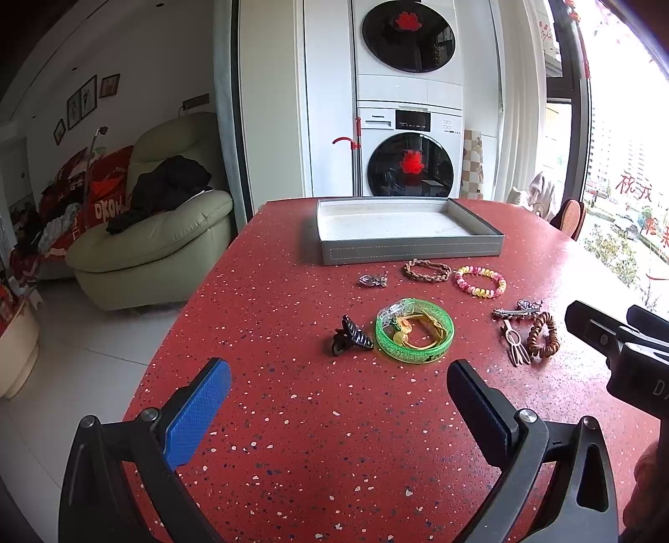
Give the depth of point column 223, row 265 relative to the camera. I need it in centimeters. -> 37.6 centimeters
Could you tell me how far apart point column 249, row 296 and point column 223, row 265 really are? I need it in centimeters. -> 11.0 centimeters
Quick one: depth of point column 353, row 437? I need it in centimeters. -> 15.6 centimeters
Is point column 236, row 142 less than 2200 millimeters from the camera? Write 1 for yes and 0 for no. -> 1
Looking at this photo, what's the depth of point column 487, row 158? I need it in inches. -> 51.9 inches
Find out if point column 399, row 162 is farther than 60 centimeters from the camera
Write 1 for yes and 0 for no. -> 1
